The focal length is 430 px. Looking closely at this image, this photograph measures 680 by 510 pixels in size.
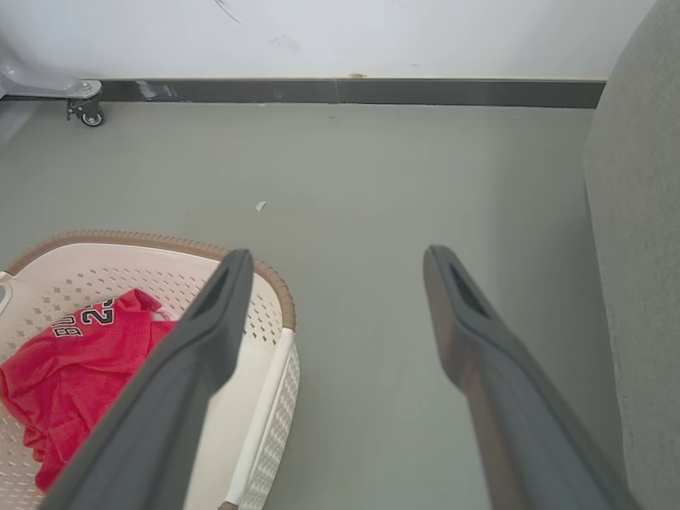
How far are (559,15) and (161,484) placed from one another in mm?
639

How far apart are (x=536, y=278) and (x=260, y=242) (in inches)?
12.85

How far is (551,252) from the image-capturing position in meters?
0.50

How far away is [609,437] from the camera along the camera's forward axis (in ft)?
1.27

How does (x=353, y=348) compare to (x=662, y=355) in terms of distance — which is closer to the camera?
(x=662, y=355)

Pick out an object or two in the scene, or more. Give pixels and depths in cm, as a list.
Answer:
- caster wheel [87,116]: 71.4 cm

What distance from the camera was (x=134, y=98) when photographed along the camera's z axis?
29.75 inches

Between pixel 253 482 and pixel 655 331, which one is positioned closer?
pixel 655 331

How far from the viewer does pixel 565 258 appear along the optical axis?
0.50 meters

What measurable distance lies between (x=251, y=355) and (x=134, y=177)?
0.37 m

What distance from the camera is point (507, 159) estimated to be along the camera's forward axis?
0.59 m

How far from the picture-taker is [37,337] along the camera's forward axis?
0.39 m

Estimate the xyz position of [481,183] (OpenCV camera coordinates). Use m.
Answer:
(0.184, -0.093, 0.571)

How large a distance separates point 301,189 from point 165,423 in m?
0.55

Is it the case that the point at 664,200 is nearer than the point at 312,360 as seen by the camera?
Yes

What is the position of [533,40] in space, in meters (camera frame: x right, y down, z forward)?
(0.249, -0.276, 0.557)

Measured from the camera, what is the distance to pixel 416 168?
1.963 feet

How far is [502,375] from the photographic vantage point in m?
0.07
